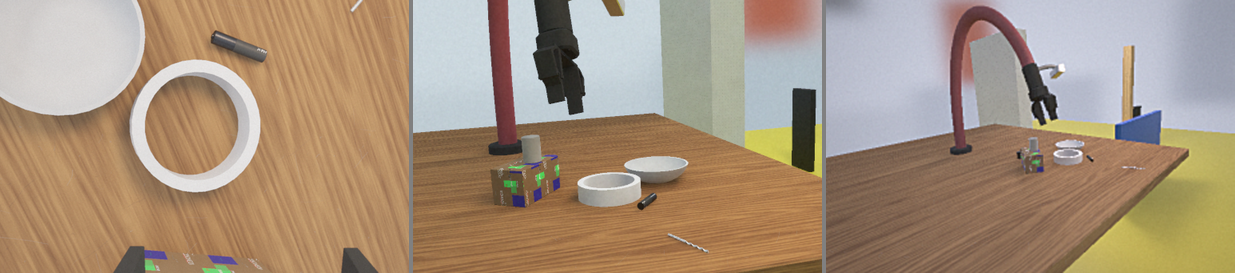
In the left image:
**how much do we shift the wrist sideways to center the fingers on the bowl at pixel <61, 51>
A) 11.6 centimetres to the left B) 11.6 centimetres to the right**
A

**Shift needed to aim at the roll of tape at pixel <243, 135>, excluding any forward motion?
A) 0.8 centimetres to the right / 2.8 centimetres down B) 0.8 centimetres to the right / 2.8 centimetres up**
B

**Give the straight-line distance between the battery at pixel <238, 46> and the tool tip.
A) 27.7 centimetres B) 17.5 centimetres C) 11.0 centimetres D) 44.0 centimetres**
B

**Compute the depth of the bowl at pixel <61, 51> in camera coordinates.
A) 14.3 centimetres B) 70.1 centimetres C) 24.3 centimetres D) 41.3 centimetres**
C

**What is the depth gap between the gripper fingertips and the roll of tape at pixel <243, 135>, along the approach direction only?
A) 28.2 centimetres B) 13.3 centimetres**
B

